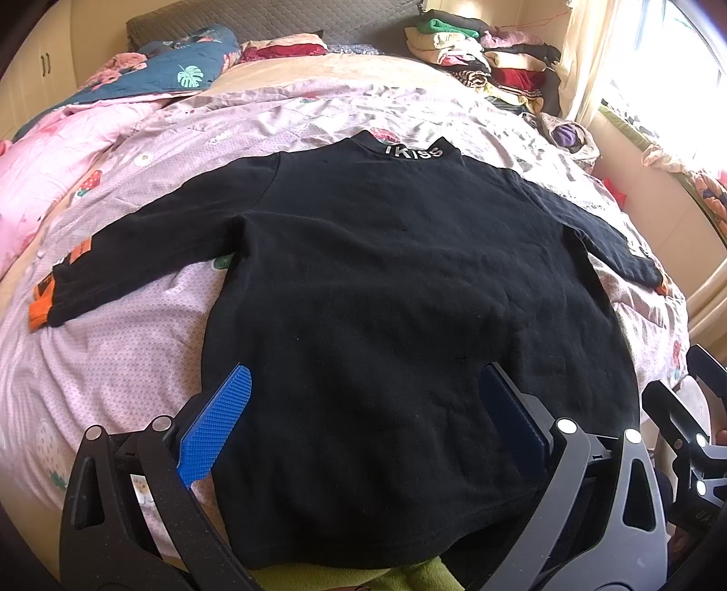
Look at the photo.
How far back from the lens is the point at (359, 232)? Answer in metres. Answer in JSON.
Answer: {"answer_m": 0.256}
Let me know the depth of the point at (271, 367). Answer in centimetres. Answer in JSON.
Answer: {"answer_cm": 17.3}
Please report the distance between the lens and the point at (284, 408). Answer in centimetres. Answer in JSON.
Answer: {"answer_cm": 16.1}
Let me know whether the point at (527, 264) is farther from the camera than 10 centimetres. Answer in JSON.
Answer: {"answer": true}
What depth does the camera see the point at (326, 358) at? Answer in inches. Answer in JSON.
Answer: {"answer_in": 7.1}
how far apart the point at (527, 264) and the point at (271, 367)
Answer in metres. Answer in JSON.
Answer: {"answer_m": 0.261}
